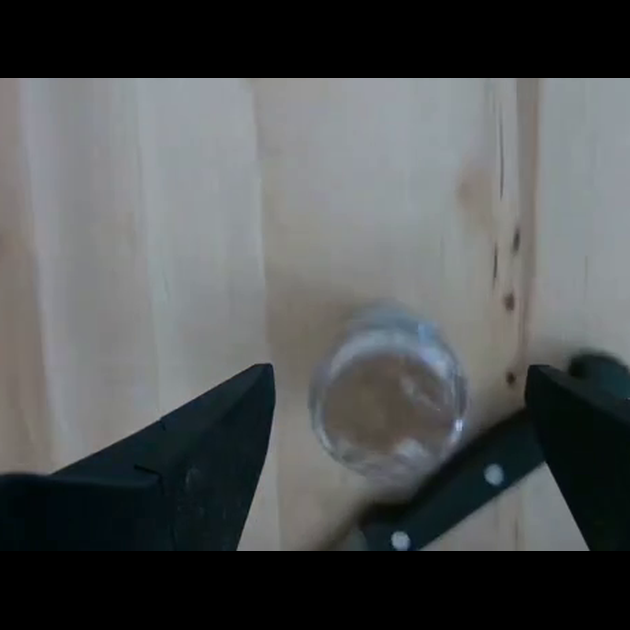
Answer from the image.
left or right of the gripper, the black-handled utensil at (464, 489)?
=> Right
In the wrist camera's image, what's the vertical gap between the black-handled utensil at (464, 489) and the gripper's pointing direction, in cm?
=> 5.5 centimeters down
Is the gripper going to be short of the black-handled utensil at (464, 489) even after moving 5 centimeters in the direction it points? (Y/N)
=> N
